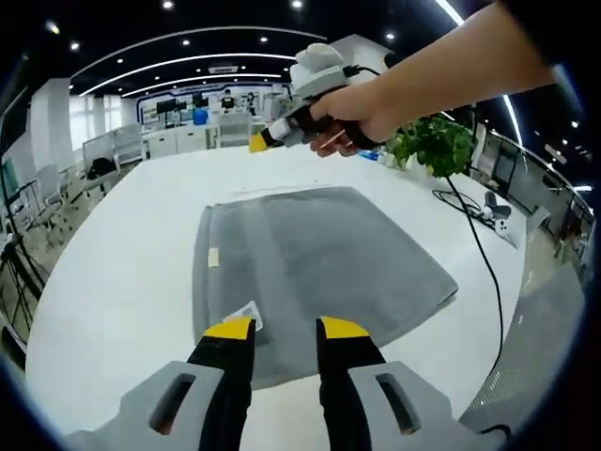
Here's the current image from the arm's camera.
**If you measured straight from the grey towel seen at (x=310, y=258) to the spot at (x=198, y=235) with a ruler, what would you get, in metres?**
~0.193 metres

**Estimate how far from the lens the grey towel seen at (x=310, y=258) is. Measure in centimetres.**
~29.1 centimetres

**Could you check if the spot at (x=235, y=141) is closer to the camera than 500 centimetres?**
Yes

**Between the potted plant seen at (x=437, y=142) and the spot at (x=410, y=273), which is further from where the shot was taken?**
The potted plant seen at (x=437, y=142)

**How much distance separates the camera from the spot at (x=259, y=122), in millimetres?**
~2485 millimetres

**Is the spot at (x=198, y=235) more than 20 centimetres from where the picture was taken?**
Yes

